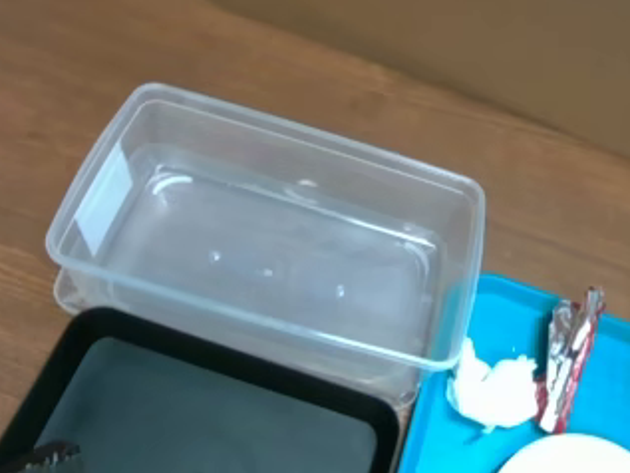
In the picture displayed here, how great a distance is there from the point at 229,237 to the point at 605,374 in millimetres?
380

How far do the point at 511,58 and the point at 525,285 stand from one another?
25.9cm

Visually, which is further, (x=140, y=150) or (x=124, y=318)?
(x=140, y=150)

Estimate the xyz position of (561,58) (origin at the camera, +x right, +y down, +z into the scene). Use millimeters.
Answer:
(266, -192, 671)

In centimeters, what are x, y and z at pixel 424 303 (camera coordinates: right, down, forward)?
(10.4, 6.3, 60.3)

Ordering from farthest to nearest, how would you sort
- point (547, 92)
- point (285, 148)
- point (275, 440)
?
point (547, 92) > point (285, 148) > point (275, 440)

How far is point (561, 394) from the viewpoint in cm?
54.4

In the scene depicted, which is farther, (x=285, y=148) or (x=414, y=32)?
(x=414, y=32)

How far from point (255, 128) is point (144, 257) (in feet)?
0.50

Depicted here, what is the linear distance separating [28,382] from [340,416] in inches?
9.63

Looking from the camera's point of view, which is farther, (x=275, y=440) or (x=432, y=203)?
(x=432, y=203)

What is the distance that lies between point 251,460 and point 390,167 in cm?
26.8

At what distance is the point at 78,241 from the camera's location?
0.52 metres

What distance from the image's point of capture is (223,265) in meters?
0.60

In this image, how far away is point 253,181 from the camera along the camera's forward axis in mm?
636

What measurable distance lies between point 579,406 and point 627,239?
21.8 centimetres

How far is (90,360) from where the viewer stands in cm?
54.1

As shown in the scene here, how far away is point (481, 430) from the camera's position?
21.55 inches

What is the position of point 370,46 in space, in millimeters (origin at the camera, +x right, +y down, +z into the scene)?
(67, -221, 756)

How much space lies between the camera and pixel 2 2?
73.6 centimetres

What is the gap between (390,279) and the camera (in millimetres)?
612

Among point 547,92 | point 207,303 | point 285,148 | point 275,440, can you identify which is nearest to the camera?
point 207,303

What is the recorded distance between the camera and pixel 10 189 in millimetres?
618
